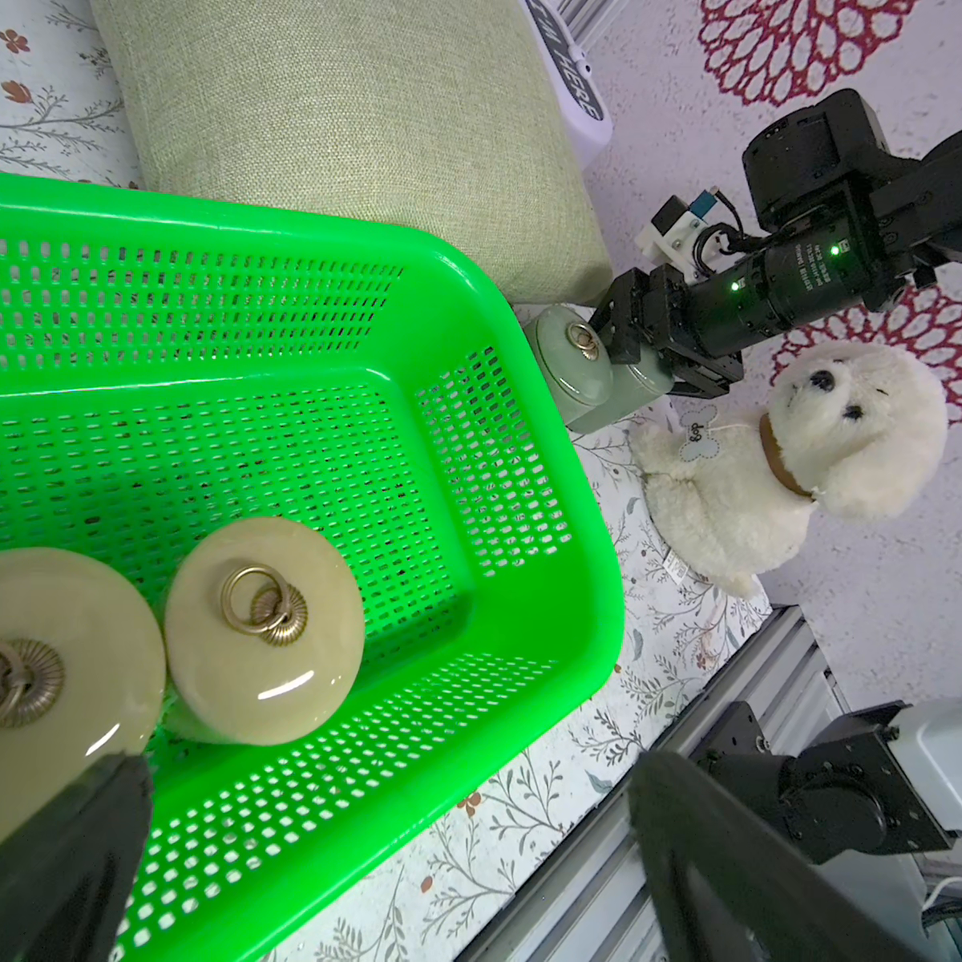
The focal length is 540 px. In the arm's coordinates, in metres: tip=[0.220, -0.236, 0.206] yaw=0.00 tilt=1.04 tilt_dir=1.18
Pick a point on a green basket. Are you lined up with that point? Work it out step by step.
Green basket: at (171, 210)
Where the gripper would land if it went straight down: (170, 766)
Gap right in the image ≈ -0.055 m
Gap up in the image ≈ 0.205 m
Image right, in the arm's axes = (cos(yaw), sin(yaw)) = (cos(0.00), sin(0.00)) = (1.000, 0.000)
Image up, in the arm's axes = (-sin(yaw), cos(yaw)) = (0.000, 1.000)
Move = gap right * image right + gap up * image up = -0.055 * (1.000, 0.000) + 0.205 * (0.000, 1.000) = (-0.055, 0.205) m
Target = tip + move = (0.220, -0.236) + (-0.055, 0.205) = (0.165, -0.031) m
Length of the move = sqrt((-0.055)^2 + 0.205^2) = 0.212 m
Lined up (within 0.02 m)? 0.212 >= 0.02, so no
